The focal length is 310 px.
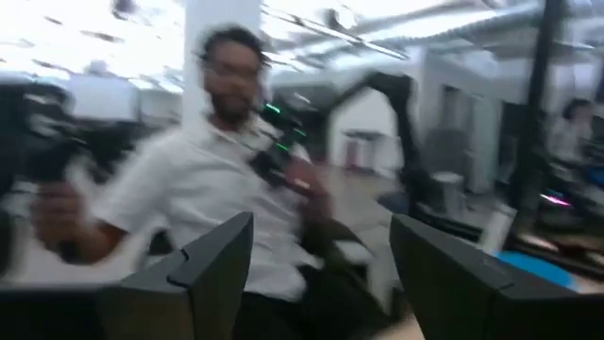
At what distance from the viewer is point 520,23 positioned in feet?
10.748

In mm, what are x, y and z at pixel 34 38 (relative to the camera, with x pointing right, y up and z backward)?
(-2244, 1124, -2562)

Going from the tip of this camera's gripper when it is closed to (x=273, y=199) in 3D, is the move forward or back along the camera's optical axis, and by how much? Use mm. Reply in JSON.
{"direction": "forward", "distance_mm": 591}

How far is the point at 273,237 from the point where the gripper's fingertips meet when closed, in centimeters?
59.8

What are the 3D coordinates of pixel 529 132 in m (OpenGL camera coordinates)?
(0.490, 0.082, -0.643)

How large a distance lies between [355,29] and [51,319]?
4302 mm

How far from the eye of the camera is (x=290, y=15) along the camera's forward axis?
387.5cm

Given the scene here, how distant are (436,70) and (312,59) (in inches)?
60.88

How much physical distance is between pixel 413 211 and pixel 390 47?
3.454 m

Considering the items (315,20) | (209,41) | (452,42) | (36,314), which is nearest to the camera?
(36,314)

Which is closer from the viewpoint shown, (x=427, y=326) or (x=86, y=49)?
(x=427, y=326)

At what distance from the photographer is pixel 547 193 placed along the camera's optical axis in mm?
663

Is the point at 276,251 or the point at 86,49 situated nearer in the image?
the point at 276,251

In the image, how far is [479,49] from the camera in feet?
11.411

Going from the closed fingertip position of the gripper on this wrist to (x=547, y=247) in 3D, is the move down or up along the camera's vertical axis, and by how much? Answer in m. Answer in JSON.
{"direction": "down", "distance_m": 0.152}

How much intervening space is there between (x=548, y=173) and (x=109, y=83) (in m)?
2.892

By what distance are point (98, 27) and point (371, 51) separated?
297.2 centimetres

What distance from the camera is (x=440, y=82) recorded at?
3601 millimetres

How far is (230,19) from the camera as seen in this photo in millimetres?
1460

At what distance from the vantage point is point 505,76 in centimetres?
342.5

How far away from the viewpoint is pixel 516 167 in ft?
2.180

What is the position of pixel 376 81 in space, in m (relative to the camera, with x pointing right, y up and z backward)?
(0.185, 0.216, -0.738)

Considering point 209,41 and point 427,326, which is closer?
point 427,326

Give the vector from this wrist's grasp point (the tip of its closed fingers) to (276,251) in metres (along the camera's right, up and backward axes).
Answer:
(-0.061, -0.162, -0.576)

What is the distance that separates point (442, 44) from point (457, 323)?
4139mm

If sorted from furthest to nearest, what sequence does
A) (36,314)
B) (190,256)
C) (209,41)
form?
(209,41)
(190,256)
(36,314)

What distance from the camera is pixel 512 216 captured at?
67.1cm
